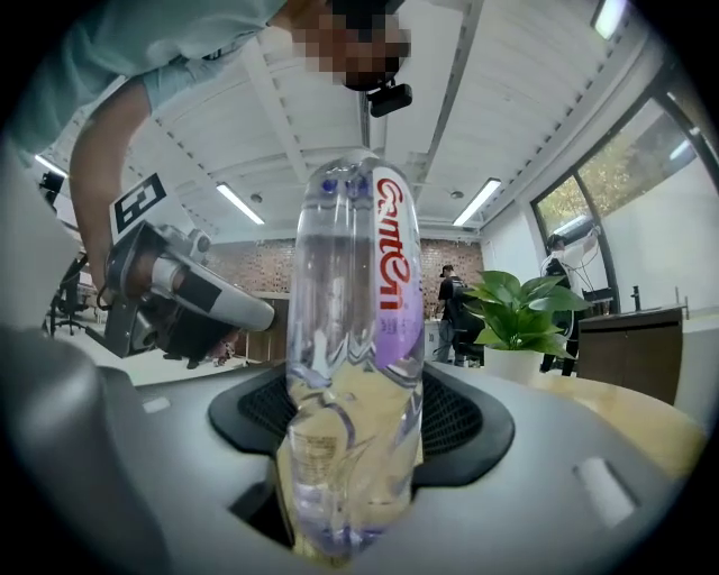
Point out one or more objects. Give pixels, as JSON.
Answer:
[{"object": "clear plastic water bottle", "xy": [354, 337]}]

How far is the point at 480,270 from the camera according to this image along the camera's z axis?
325.7cm

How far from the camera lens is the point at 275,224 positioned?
3.66 m

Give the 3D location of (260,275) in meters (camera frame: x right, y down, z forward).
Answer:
(-2.192, -0.129, 3.461)

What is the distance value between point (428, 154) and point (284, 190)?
2383 mm

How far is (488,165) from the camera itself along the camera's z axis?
1866mm

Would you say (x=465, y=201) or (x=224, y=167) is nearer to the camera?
(x=224, y=167)

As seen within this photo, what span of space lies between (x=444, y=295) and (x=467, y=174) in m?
1.95

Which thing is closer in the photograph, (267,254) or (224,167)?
(224,167)

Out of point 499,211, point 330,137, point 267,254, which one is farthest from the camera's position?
point 267,254

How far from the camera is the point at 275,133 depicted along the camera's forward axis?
5.259 ft

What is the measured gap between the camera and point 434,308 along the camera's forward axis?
312.5cm

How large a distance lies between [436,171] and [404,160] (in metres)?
0.81

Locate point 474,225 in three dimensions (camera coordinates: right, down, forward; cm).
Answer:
(251.9, -122.7, 317.0)

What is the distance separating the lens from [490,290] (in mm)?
229

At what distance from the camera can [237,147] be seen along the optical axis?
66.68 inches

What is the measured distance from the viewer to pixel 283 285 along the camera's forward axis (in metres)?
3.38

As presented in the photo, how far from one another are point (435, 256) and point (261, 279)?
379.0cm
